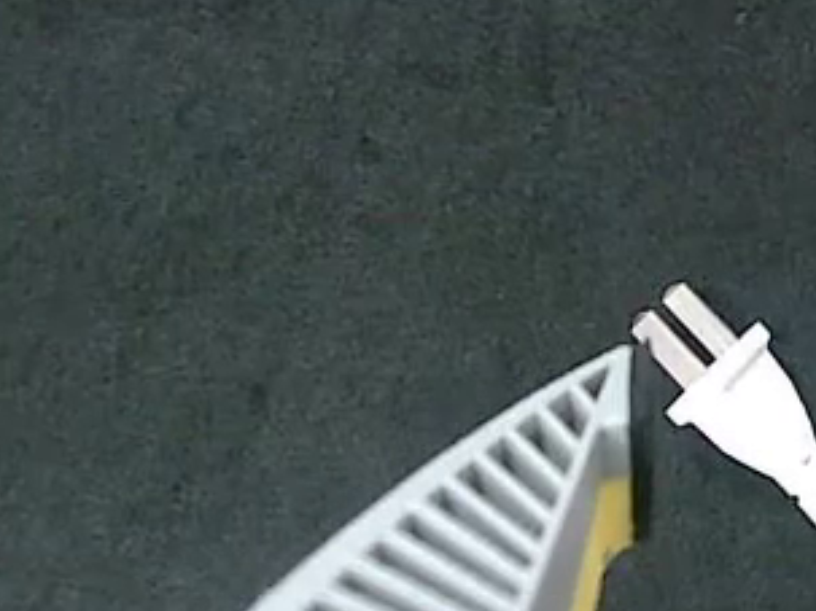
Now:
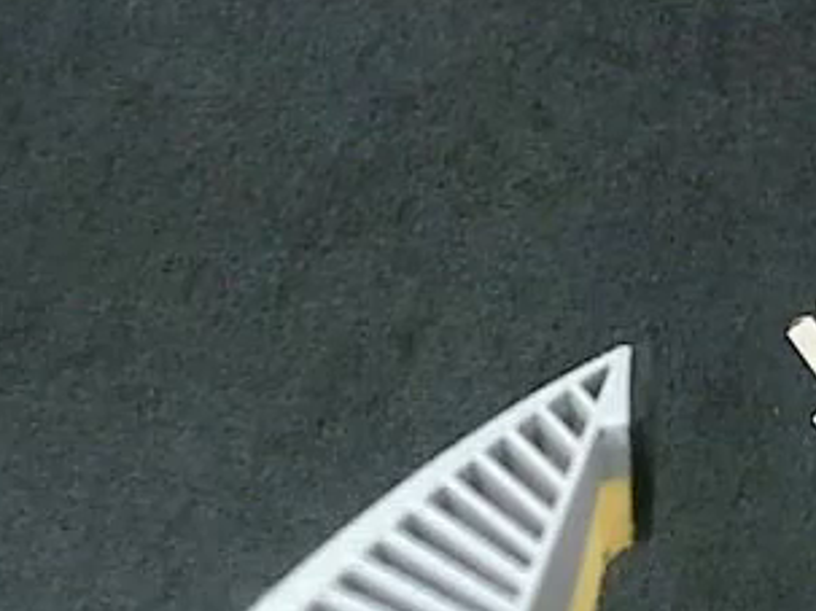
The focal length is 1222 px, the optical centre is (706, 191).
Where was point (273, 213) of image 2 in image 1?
[104, 283]
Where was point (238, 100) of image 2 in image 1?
[57, 173]
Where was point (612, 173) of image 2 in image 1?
[448, 197]
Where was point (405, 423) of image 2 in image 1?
[262, 476]
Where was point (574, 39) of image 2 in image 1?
[396, 68]
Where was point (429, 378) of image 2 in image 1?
[282, 427]
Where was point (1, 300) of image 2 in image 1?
out of view
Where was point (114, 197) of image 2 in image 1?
out of view
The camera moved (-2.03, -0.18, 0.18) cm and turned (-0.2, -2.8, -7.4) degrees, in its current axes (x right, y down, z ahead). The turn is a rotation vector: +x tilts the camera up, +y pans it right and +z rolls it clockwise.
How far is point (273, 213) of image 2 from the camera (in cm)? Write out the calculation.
In image 1: (104, 283)
Lens distortion: small
With the camera's turn undone = (104, 283) rotated by (0.2, 2.8, 7.4) degrees = (170, 204)
Shift in x = 170 - 273 = -103 px
Pixels from centre = 170 - 706 = -536 px
Depth = (focal length * move right - pixels from centre * move ahead) / shift = (1222 * (-2.03) - (-536) * 0.18) / (-103) = (-2480.66 - (-96.48)) / (-103) = -2384.18 / (-103) = 23.1 cm
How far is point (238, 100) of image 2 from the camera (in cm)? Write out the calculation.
In image 1: (57, 173)
Lens distortion: small
With the camera's turn undone = (57, 173) rotated by (0.2, 2.8, 7.4) degrees = (139, 92)
Shift in x = 139 - 238 = -99 px
Pixels from centre = 139 - 706 = -567 px
Depth = (focal length * move right - pixels from centre * move ahead) / shift = (1222 * (-2.03) - (-567) * 0.18) / (-99) = (-2480.66 - (-102.06)) / (-99) = -2378.6 / (-99) = 24.0 cm
